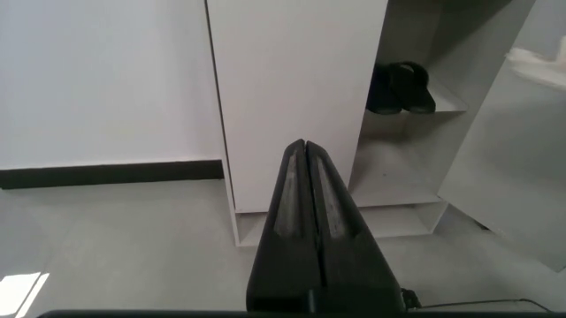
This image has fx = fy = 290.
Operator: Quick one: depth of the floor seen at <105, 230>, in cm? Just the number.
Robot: 68.1
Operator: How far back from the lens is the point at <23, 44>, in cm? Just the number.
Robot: 56.5
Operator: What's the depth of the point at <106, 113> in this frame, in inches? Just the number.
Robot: 26.6
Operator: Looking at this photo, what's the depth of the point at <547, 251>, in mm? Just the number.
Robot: 473
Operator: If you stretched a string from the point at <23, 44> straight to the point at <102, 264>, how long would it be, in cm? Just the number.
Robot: 47.4
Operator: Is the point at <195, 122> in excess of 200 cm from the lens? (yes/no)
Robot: No
